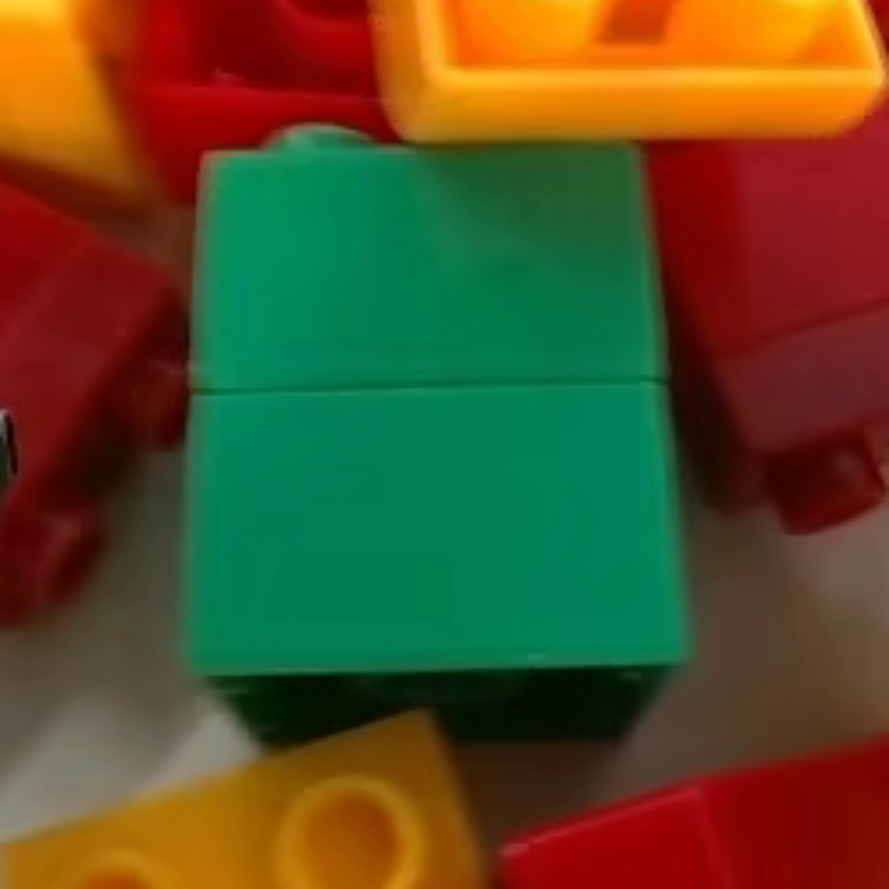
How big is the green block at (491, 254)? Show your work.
Physical size ≈ 3.3 cm
Endpoints: (198, 262), (653, 251)
Size in pixels = sqrt((653 - 198)^2 + (262 - 251)^2) = 455 px
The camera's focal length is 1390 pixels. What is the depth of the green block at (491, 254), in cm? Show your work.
Depth = focal length * physical size / size in pixels = 1390 * 3.3 / 455 = 10.1 cm
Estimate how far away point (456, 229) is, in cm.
10.0
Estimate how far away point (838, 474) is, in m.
0.110
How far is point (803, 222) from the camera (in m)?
0.111
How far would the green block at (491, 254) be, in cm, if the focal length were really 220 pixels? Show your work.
Depth = focal length * physical size / size in pixels = 220 * 3.3 / 455 = 1.6 cm
